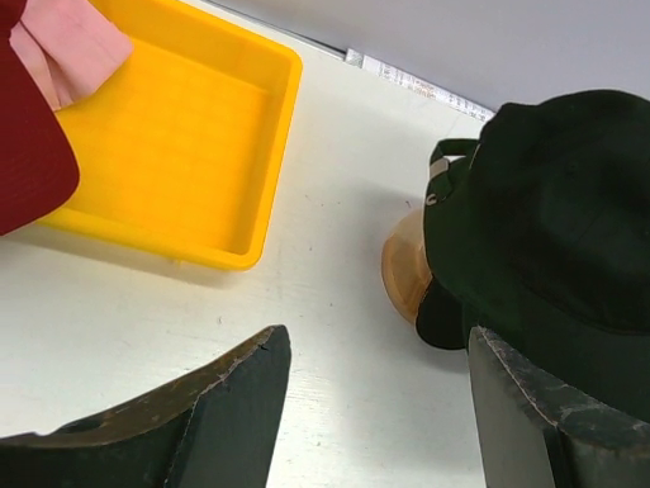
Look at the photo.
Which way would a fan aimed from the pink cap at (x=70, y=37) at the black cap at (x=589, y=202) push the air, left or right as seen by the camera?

right

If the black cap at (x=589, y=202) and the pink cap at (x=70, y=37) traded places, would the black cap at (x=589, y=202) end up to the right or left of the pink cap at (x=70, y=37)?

left

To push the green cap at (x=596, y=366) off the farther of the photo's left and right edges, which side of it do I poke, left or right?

right

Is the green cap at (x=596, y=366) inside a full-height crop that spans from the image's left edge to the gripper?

no

